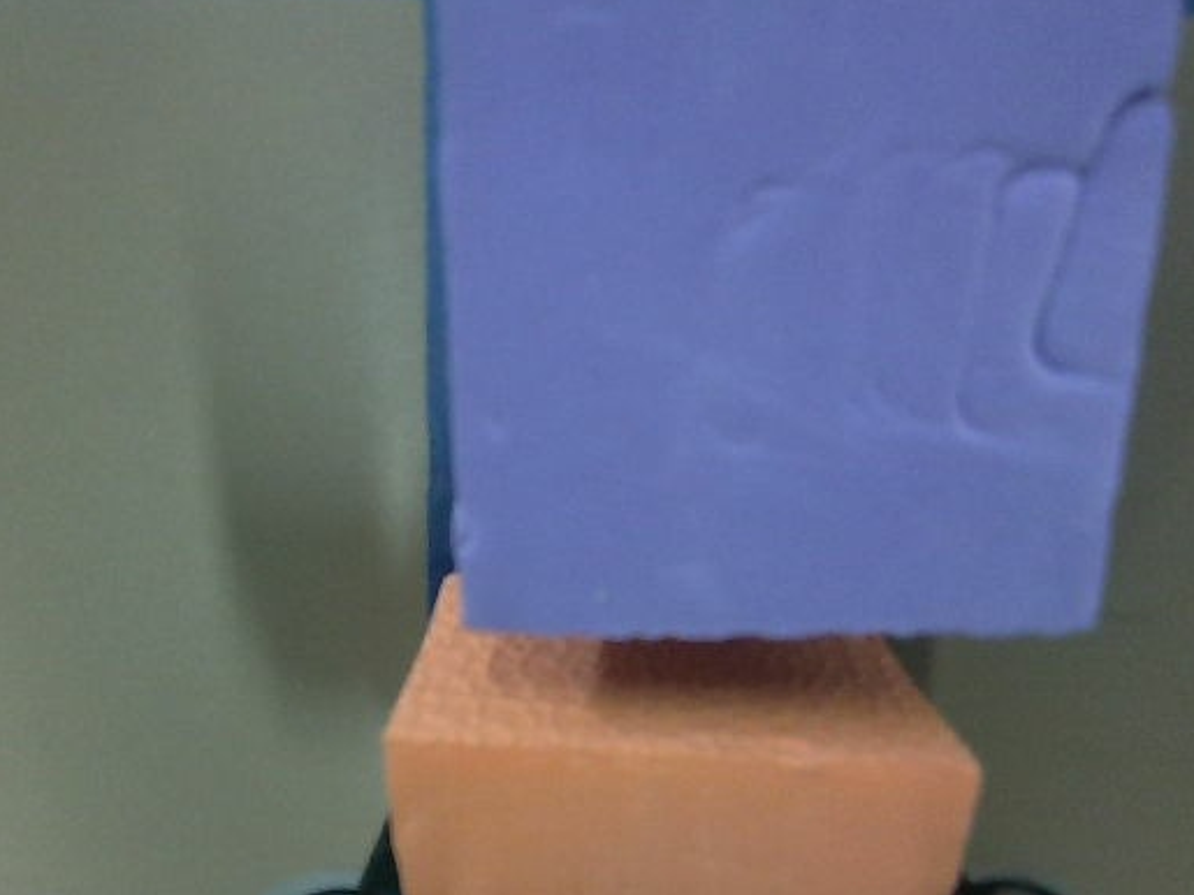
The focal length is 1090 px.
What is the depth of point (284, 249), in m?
0.153
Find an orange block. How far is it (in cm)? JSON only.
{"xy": [678, 854], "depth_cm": 10.7}
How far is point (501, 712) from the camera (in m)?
0.109
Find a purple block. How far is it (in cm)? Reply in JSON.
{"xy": [803, 258], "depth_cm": 9.0}
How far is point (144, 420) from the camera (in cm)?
16.1
